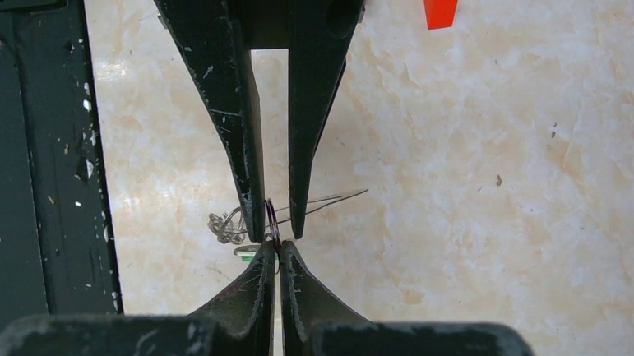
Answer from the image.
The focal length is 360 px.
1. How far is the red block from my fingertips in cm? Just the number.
32.1
